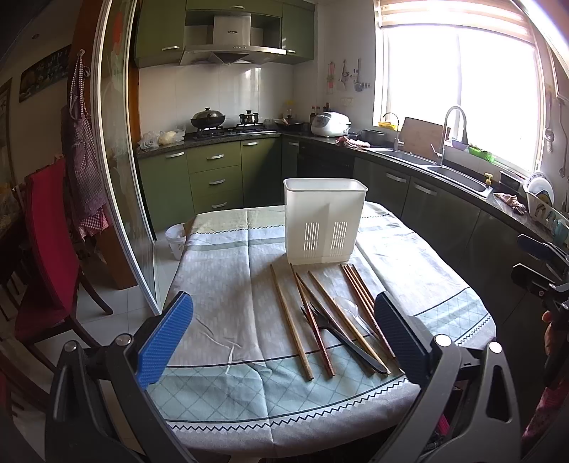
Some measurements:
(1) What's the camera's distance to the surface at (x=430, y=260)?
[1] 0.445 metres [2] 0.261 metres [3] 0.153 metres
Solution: [1]
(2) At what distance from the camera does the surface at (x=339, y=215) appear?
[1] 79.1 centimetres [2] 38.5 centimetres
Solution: [2]
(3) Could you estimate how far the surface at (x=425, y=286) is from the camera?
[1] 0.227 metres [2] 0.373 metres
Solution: [2]
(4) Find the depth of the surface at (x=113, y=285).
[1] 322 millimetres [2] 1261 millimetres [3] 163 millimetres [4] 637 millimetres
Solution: [2]
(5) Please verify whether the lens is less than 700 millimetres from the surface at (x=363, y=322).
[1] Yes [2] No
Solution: [1]
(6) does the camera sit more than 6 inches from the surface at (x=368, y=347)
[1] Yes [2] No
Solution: [1]
